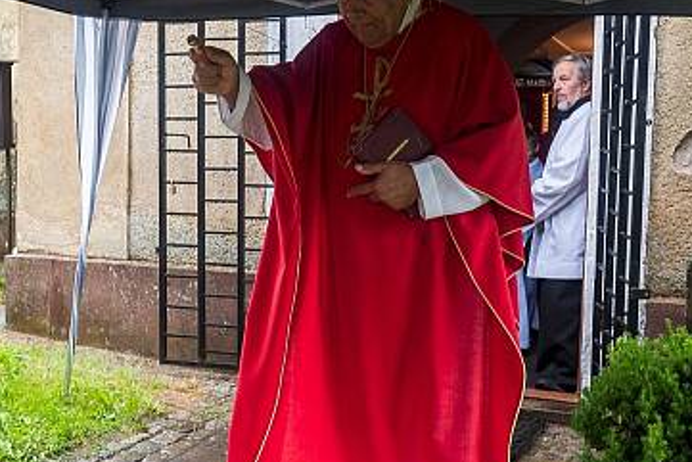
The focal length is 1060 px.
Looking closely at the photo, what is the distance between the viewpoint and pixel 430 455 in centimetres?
344

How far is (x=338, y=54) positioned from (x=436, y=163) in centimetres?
55

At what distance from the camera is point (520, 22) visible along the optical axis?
25.7 feet

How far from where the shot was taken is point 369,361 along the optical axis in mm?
3466

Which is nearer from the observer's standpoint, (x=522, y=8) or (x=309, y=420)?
(x=309, y=420)

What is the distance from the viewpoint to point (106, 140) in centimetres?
516

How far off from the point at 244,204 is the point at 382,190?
4.16 m

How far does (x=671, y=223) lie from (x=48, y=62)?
4.56 m

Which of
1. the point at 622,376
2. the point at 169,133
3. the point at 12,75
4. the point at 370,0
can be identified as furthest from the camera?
the point at 12,75

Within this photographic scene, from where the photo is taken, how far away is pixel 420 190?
130 inches

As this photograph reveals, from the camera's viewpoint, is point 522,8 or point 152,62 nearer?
point 522,8

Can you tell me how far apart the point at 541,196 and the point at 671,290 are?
2.99ft

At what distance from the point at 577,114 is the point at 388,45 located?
3358mm

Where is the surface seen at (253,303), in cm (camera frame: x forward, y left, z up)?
(368, 32, -25)

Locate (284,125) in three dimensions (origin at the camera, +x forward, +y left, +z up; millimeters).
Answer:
(3521, 206, 344)

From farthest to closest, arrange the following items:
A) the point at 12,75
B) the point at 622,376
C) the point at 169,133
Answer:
the point at 12,75 → the point at 169,133 → the point at 622,376

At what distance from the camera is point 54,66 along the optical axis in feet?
26.1

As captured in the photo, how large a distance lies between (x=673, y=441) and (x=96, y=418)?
310cm

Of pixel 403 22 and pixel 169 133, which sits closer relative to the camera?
pixel 403 22

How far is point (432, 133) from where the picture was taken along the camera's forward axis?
3468 mm

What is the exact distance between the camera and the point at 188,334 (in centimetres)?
757

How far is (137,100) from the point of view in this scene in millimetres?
7819

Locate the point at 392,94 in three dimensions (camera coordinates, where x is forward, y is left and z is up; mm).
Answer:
(3477, -137, 429)
